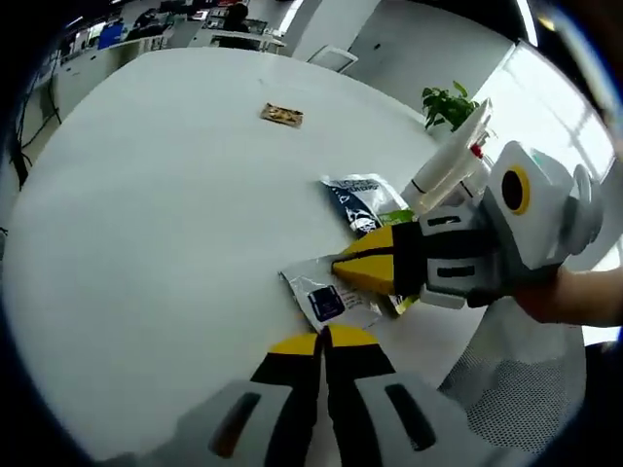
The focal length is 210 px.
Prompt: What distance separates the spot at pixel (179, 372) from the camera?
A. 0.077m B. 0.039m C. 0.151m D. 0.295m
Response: A

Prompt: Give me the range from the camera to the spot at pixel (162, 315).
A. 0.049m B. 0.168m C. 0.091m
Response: C

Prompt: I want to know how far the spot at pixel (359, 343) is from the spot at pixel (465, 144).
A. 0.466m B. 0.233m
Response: B

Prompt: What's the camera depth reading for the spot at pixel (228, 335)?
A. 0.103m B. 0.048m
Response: A

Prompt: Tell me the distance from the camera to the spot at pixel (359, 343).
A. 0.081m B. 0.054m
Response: A

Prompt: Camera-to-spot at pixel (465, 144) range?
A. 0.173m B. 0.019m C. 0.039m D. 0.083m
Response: A

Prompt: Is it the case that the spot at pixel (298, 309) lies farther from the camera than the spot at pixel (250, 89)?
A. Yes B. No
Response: B

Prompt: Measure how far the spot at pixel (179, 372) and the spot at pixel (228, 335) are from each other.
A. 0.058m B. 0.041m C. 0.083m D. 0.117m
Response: B

